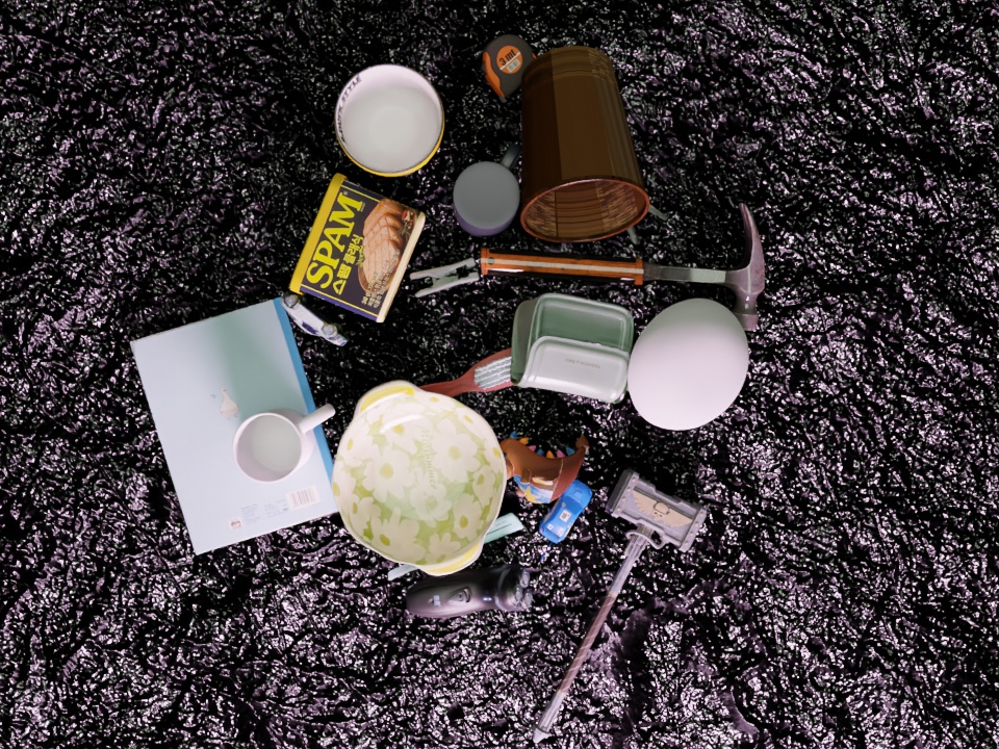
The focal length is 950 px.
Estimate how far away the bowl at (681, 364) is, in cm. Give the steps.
Opposite edges: (688, 299), (688, 430)
True span across the view ~ 14.0 cm
Span in pixels = 430 - 299 = 131 px
Distance from the camera = focal length * true span / span in pixels = 950 * 14.0 / 131 = 101.5 cm
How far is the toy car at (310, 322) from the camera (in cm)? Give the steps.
Opposite edges: (281, 296), (343, 345)
True span across the view ~ 8.8 cm
Span in pixels = sqrt((343 - 281)**2 + (345 - 296)**2) = 79 px
Distance from the camera = focal length * true span / span in pixels = 950 * 8.8 / 79 = 105.8 cm
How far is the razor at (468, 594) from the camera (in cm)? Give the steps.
Opposite edges: (405, 598), (530, 587)
True span across the view ~ 14.0 cm
Span in pixels = sqrt((530 - 405)**2 + (598 - 587)**2) = 125 px
Distance from the camera = focal length * true span / span in pixels = 950 * 14.0 / 125 = 106.4 cm
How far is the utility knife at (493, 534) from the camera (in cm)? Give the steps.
Opposite edges: (390, 580), (519, 519)
True span across the view ~ 16.3 cm
Span in pixels = sqrt((519 - 390)**2 + (580 - 519)**2) = 143 px
Distance from the camera = focal length * true span / span in pixels = 950 * 16.3 / 143 = 108.3 cm
